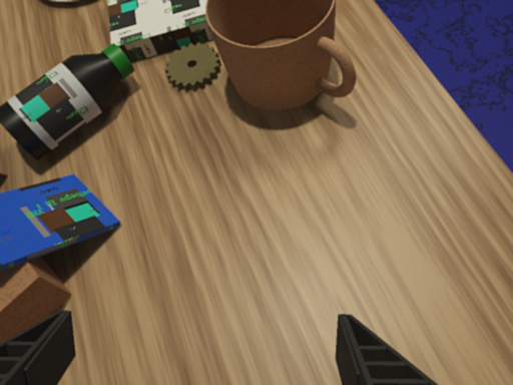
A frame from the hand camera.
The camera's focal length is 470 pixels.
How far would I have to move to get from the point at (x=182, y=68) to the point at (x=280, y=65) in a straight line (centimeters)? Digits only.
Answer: 12.4
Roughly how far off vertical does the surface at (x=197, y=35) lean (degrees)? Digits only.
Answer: 0
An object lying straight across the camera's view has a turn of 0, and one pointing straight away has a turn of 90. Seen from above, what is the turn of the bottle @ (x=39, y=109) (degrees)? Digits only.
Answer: 42
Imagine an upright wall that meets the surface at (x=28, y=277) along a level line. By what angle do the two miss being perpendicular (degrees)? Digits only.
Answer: 1
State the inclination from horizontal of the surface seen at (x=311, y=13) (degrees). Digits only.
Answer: 84
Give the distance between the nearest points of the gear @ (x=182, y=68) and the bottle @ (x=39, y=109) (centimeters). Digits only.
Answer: 2.7
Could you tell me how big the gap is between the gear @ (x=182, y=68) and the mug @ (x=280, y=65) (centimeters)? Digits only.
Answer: 1.3
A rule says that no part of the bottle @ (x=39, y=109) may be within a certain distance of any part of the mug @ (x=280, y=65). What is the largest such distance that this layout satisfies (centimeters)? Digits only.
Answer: 8.4
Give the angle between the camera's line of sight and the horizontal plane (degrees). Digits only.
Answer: 61
